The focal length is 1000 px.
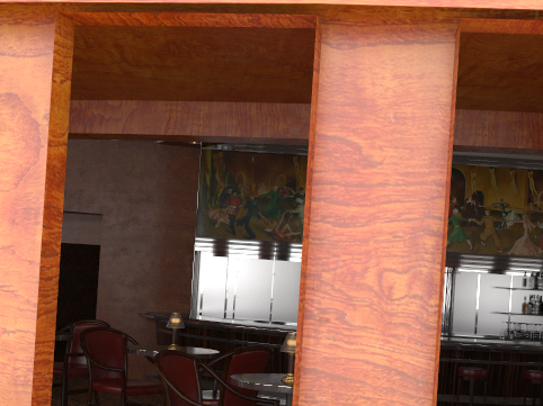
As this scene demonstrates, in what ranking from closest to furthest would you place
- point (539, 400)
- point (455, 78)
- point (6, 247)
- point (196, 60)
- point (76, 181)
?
point (455, 78)
point (6, 247)
point (196, 60)
point (539, 400)
point (76, 181)

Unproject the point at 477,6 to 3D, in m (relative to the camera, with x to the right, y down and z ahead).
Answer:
(0.60, -0.57, 2.97)

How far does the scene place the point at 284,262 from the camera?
1526 cm

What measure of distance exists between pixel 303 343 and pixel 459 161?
12.3m

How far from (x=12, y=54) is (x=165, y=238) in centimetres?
1148

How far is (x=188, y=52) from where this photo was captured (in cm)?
459

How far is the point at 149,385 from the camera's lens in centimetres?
687

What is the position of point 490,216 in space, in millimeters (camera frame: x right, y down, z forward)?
(3295, 212, 15176)

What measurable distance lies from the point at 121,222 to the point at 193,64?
10.1 metres

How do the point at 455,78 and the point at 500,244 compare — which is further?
the point at 500,244

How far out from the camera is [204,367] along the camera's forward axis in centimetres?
564

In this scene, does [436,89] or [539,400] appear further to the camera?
[539,400]

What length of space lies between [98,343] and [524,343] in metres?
6.82

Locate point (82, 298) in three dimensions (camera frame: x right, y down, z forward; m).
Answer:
(-5.27, 2.67, 27.66)

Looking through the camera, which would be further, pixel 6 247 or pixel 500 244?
pixel 500 244

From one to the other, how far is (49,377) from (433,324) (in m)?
1.27

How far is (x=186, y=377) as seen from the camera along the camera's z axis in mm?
5523

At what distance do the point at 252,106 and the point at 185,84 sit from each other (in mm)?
550

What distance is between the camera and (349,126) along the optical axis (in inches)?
126

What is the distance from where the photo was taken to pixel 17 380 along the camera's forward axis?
3.32 m

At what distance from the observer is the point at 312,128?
3124 millimetres

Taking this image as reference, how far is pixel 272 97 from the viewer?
18.3 ft

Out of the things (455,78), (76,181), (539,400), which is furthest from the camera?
(76,181)
